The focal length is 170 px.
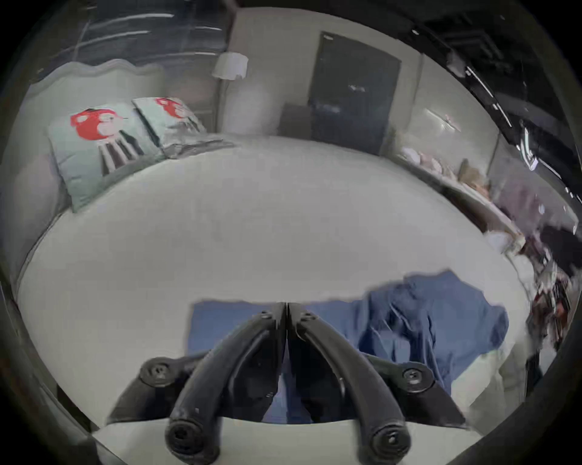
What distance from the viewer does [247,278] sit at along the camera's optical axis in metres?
0.189

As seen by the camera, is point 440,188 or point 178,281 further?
point 440,188

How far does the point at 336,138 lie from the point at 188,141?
249.1 cm

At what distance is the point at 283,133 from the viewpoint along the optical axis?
5.725 feet

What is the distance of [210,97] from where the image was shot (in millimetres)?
1702

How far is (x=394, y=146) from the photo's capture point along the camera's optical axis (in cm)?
230.5

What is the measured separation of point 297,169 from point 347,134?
2.571m

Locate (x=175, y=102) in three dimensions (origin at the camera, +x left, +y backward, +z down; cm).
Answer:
(67.3, -65.7, -75.3)

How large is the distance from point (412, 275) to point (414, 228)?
0.581 ft

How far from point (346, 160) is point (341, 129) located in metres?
2.195

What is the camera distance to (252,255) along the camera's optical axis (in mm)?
217

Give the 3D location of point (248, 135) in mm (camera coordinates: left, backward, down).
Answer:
(301, -1056, -675)

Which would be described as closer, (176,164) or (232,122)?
(176,164)

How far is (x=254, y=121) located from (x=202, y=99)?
89.9cm

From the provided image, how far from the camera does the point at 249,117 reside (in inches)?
87.18

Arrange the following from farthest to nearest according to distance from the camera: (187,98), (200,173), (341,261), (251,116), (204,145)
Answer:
(251,116), (187,98), (204,145), (200,173), (341,261)

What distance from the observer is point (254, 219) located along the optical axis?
27.9cm

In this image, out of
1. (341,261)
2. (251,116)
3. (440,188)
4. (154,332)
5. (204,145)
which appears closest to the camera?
(154,332)

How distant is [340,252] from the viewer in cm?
24.4

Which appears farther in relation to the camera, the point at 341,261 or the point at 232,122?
the point at 232,122

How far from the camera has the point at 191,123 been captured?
0.746 m

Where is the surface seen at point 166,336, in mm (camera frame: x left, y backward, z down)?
(118, -114, 99)

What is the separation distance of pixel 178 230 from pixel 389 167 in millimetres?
1081
